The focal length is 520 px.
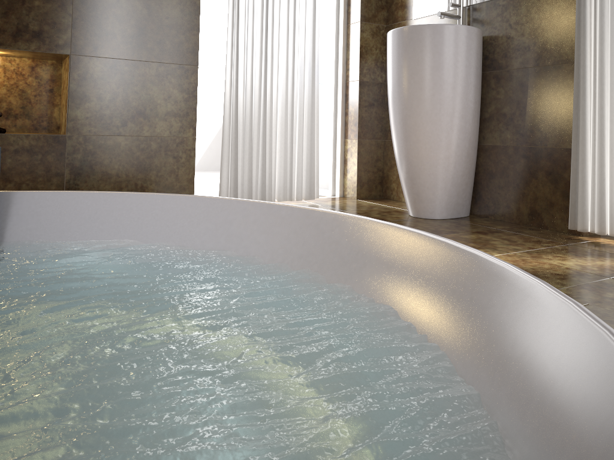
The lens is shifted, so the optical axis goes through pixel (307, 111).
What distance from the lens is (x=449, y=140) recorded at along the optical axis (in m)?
2.35

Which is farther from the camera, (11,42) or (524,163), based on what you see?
(524,163)

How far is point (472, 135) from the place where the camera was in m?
2.42

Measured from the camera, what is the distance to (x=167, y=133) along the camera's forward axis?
8.25 ft

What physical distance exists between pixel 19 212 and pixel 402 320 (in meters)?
1.09

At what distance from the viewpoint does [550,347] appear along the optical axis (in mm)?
567

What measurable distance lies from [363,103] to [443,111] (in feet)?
2.74

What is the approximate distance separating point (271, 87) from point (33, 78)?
115 cm

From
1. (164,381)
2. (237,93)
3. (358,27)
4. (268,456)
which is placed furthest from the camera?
(358,27)

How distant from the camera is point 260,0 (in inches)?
107

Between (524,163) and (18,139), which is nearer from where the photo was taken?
(18,139)

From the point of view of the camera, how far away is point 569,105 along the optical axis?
2.17 metres

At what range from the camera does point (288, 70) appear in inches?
112

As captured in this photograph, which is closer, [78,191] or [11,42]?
[78,191]

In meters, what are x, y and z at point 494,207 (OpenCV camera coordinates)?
(0.90, 0.46, 2.48)

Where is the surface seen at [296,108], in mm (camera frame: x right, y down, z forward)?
(-58, -12, 2843)

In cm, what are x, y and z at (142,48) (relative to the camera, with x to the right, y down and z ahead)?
(-78, -30, 246)

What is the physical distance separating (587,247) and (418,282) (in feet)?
4.24

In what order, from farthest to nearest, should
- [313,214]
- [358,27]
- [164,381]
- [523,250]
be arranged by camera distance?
[358,27] → [523,250] → [313,214] → [164,381]

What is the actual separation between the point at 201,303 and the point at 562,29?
195 centimetres

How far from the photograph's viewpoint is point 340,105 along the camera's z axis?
3214 millimetres

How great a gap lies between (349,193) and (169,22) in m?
1.45

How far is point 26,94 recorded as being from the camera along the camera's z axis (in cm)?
246
